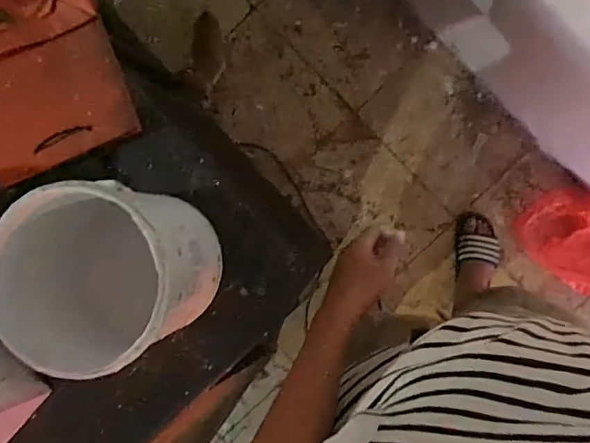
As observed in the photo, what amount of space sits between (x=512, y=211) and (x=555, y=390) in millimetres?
1147

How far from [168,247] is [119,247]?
0.557ft

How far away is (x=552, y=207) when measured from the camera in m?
1.367

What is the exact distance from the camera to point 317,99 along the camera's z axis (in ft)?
4.630

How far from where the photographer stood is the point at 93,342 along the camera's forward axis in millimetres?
631

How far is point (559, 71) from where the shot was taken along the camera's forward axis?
1278 millimetres

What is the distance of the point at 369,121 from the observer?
1.438 meters

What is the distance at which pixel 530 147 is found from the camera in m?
1.378

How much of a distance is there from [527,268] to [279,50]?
903 millimetres

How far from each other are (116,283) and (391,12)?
3.514ft

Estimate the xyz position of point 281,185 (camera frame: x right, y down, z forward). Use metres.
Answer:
(-0.036, -0.102, 1.436)

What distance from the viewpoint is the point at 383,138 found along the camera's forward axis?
1.441m

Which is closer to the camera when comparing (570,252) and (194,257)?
(194,257)

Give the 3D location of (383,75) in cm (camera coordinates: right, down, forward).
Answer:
(24.7, -40.8, 141.7)

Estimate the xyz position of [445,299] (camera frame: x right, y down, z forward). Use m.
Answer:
(0.430, 0.222, 1.443)

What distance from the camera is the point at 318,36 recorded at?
4.470ft

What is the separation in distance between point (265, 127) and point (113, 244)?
2.735ft

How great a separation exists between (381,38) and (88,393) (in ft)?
3.623

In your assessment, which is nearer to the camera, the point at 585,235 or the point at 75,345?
the point at 75,345

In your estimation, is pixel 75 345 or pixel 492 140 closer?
pixel 75 345

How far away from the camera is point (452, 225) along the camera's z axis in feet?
4.715
